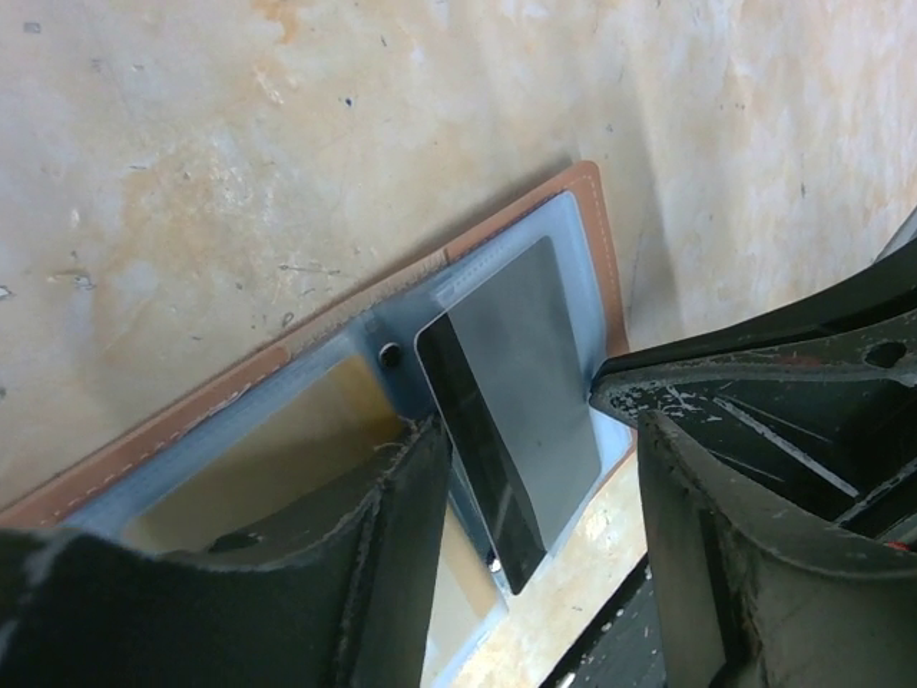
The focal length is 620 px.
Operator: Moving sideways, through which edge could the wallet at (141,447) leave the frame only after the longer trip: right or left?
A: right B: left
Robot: A
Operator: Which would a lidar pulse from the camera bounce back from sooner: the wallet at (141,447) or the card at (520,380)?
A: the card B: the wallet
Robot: B
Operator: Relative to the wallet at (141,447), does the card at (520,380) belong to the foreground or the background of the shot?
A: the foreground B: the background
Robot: B
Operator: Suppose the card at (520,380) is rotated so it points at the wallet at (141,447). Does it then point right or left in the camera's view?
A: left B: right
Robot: A
